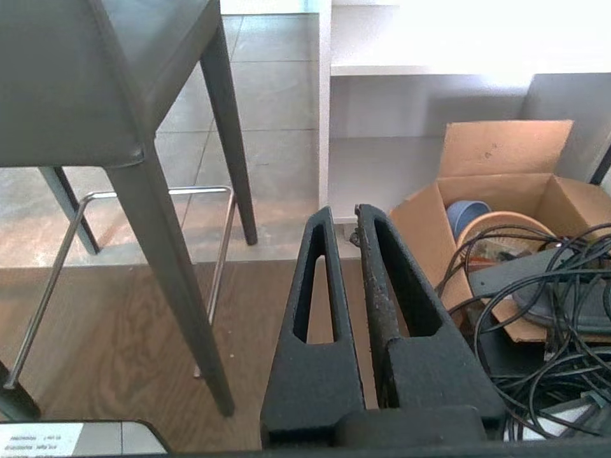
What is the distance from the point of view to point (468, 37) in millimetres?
761

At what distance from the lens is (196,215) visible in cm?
111.5

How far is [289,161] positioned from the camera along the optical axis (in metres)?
1.286

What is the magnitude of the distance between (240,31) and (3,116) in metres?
1.961

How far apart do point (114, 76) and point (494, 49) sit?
65.4 cm

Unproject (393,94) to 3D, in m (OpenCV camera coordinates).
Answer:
(0.231, -0.353, 1.074)

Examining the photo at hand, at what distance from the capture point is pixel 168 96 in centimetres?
44.3

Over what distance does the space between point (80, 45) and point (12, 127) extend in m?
0.106

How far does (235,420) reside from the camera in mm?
731

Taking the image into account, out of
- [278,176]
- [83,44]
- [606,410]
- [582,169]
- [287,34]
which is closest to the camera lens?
[83,44]

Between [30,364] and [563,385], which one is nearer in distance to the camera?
[563,385]

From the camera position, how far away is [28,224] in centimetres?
111.4

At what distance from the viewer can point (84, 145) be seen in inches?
14.46

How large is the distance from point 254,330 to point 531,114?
2.919ft

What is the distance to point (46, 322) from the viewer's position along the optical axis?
0.896 m

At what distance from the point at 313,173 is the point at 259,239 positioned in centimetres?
31.0

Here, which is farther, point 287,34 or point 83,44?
point 287,34

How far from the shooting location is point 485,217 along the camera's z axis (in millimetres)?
777

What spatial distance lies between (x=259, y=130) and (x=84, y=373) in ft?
3.000

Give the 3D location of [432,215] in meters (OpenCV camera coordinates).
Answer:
(0.246, -0.026, 0.787)

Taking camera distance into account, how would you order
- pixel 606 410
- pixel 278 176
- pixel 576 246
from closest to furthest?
1. pixel 606 410
2. pixel 576 246
3. pixel 278 176

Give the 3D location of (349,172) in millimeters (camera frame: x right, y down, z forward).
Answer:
(113, -144, 1042)
